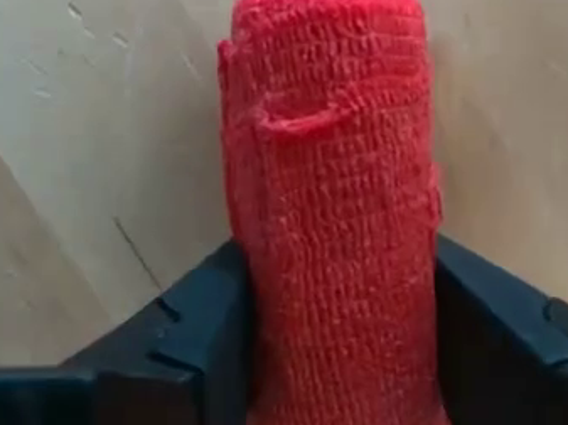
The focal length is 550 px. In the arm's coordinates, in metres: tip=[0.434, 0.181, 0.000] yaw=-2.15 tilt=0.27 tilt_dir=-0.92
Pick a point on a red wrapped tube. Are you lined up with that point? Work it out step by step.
Red wrapped tube: pixel (332, 186)
Where the gripper would land: (351, 262)
Offset right in the image ≈ -0.008 m
Offset up in the image ≈ 0.019 m
Image right, in the arm's axes = (cos(yaw), sin(yaw)) = (cos(-2.15), sin(-2.15)) = (-0.547, -0.837)
Image up, in the arm's axes = (-sin(yaw), cos(yaw)) = (0.837, -0.547)
Move = offset right × image right + offset up × image up = -0.008 × (-0.547, -0.837) + 0.019 × (0.837, -0.547) = (0.020, -0.004) m
Goal = tip + move = (0.434, 0.181) + (0.020, -0.004) = (0.454, 0.177) m
Distance to move = √(0.020² + (-0.004)²) = 0.02040 m
Lined up (within 0.02 m)? 0.02040 ≥ 0.02, so no
